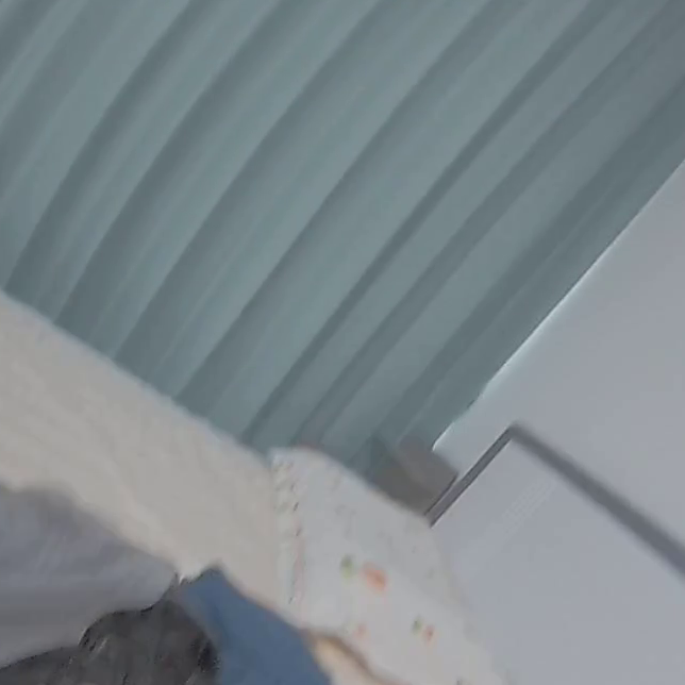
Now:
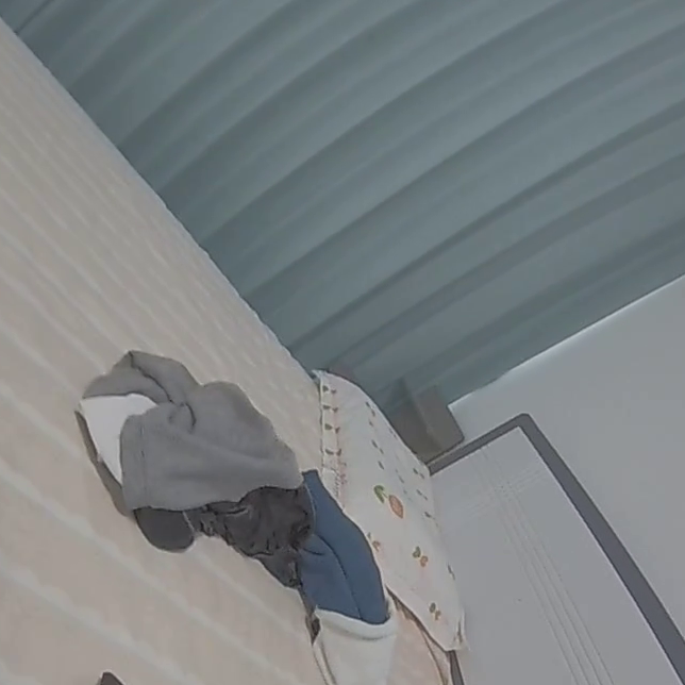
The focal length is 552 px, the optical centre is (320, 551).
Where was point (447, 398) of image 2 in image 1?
[429, 438]
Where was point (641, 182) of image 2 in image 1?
[553, 140]
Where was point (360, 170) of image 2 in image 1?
[254, 228]
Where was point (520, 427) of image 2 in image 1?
[513, 440]
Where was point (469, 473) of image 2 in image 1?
[472, 511]
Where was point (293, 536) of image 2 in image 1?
[199, 661]
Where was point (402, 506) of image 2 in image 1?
[384, 574]
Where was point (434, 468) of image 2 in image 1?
[433, 517]
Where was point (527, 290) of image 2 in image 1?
[475, 296]
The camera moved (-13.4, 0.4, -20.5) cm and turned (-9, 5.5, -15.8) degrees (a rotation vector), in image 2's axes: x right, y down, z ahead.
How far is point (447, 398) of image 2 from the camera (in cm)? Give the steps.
Match in image 1: (429, 438)
Lens distortion: small
With the camera's turn undone = (429, 438) rotated by (9, -5.5, 15.8) degrees = (418, 376)
Shift in x = 418 − 447 = -29 px
Pixels from centre = 418 − 320 = 98 px
Depth = (focal length × move right − pixels from centre × move ahead) / shift = (552 × (-13.4) − 98 × (-20.5)) / (-29) = (-7396.8 − (-2009)) / (-29) = -5387.8 / (-29) = 185.8 cm
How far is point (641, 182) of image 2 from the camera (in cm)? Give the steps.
Match in image 1: (553, 140)
Lens distortion: too large to triangulate
Estimated depth ≈ 134.7 cm
